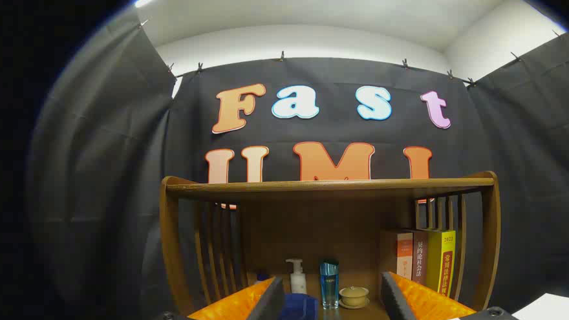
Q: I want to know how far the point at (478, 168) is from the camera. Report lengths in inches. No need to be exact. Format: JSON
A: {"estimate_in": 33}
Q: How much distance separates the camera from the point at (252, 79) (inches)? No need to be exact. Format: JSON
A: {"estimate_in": 44}
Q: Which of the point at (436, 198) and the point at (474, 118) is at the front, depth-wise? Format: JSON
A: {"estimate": "point at (436, 198)"}
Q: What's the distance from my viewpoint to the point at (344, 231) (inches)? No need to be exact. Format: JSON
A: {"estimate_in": 23}
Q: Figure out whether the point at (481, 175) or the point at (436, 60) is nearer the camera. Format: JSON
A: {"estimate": "point at (481, 175)"}
